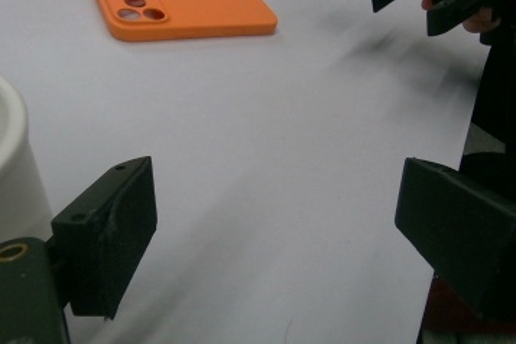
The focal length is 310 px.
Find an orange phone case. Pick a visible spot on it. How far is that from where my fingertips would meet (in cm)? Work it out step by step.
Where the fingertips would meet: at (272, 188), depth ~ 11.2 cm
Orange phone case: at (140, 18), depth ~ 24.4 cm
Forward = object depth - fingertip depth = 24.4 - 11.2 = 13.2 cm
Right of the fingertips ~ -9.0 cm
Down from the fingertips ~ -12.6 cm
Straight-line distance = sqrt(forward**2 + right**2 + down**2) = sqrt(13.2**2 + (-9.0)**2 + (-12.6)**2) = 20.3 cm
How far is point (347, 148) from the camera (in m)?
0.23
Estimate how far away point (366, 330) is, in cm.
15.1
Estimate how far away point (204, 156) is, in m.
0.19
